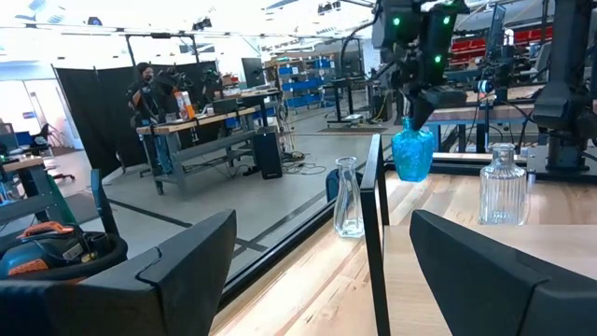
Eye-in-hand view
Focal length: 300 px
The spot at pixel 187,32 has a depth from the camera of 424 cm.
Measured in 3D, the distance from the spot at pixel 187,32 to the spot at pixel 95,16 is 111 cm.
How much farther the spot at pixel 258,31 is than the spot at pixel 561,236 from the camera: 419 cm.
